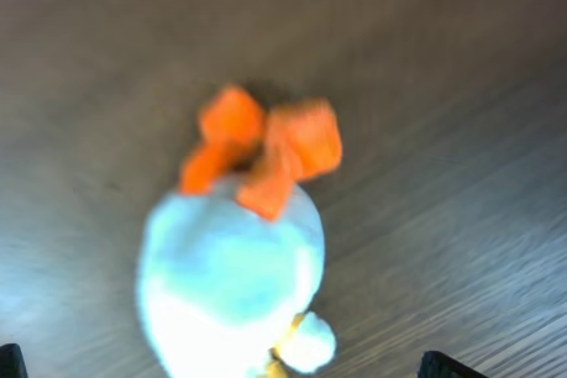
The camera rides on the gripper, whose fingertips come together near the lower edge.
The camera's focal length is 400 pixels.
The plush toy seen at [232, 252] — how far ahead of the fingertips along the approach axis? Looks like 6.8 centimeters.
